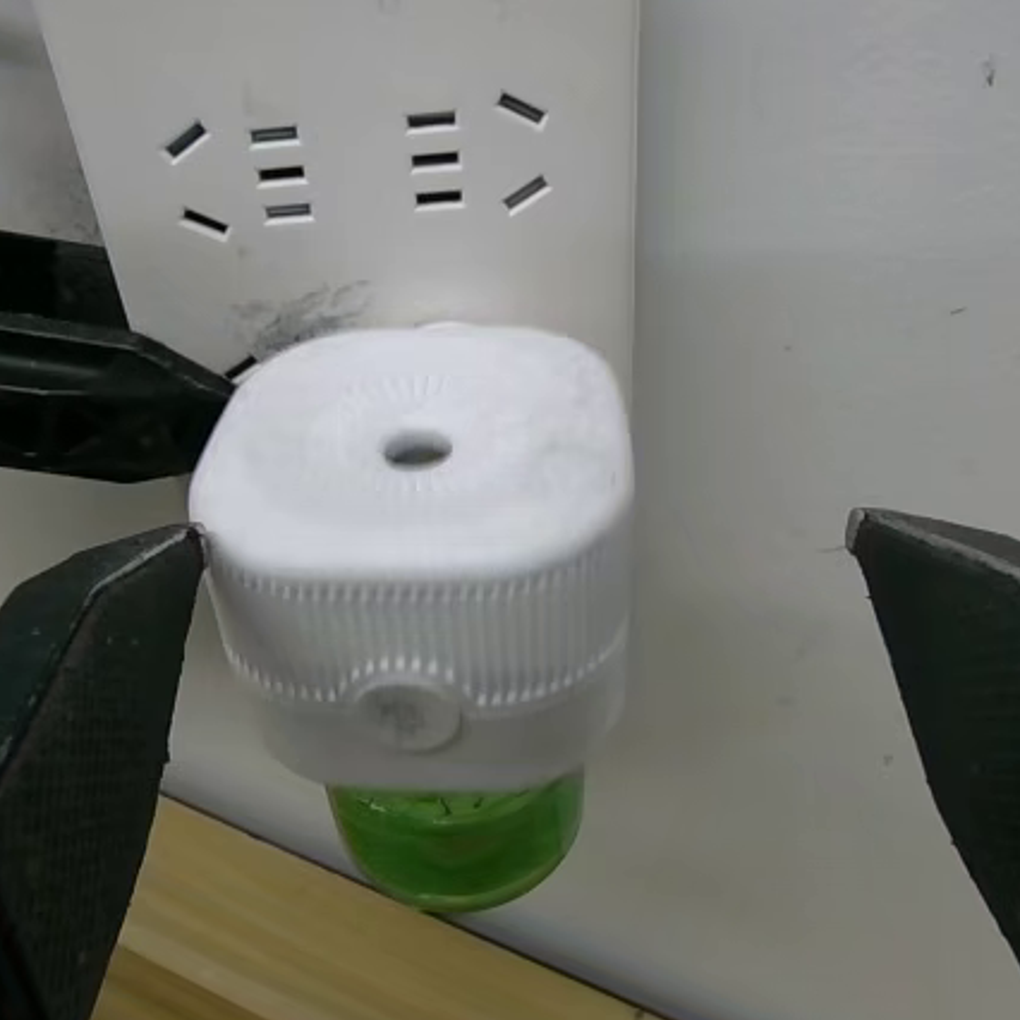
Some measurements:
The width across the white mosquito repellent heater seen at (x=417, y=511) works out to 4.9 centimetres.
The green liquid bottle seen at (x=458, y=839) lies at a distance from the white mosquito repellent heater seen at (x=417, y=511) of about 6.1 centimetres.
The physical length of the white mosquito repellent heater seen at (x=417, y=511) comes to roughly 9.1 centimetres.
